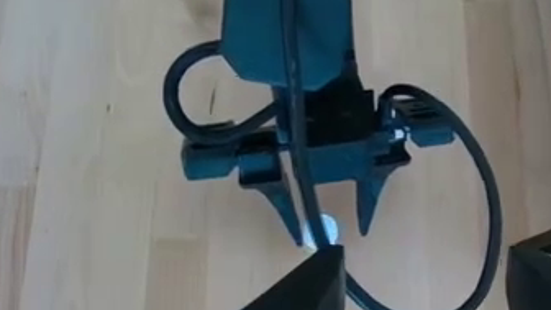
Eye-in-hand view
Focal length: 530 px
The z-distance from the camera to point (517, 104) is 19.2 in.
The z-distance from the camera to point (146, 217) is 18.2 in.
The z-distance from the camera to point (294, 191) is 16.6 in.
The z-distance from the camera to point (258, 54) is 10.1 in.
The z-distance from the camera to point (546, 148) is 18.6 in.
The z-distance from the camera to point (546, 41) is 19.9 in.
